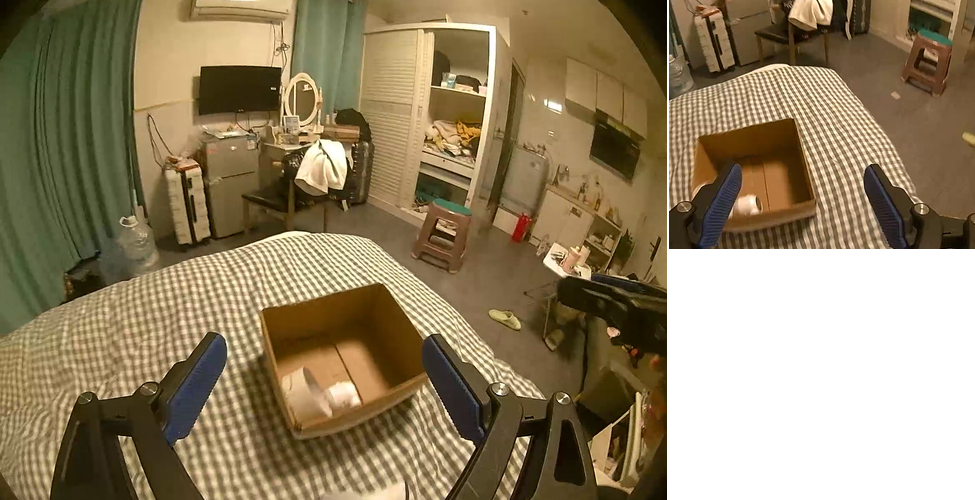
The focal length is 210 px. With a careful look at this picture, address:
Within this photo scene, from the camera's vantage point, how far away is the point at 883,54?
2.057 meters

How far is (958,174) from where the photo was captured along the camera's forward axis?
1.142 m

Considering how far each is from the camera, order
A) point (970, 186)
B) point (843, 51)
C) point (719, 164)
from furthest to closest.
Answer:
1. point (843, 51)
2. point (970, 186)
3. point (719, 164)

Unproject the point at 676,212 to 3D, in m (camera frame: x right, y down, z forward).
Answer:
(-0.061, 0.040, 0.068)

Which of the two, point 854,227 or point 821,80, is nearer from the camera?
point 854,227

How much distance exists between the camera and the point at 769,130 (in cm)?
43.0

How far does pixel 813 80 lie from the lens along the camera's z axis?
690 millimetres

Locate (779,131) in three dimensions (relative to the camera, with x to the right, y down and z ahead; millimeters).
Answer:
(-90, 15, 440)

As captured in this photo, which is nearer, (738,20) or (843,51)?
(738,20)

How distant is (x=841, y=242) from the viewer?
0.364 meters

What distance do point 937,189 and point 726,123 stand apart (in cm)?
117.4

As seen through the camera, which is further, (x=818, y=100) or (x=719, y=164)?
(x=818, y=100)

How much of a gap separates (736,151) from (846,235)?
297 millimetres

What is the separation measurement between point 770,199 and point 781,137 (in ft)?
0.451

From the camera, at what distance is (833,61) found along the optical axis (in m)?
1.922

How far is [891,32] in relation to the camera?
214.8 centimetres

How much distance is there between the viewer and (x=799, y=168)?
46.3 centimetres

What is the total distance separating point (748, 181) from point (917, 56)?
1653 millimetres

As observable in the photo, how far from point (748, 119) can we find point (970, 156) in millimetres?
1474

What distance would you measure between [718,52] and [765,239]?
5.655ft

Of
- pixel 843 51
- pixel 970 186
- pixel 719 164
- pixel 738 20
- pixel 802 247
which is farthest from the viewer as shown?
pixel 843 51

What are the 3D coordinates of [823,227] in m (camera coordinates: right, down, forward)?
(0.007, 0.208, 0.385)

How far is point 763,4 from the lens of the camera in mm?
1549
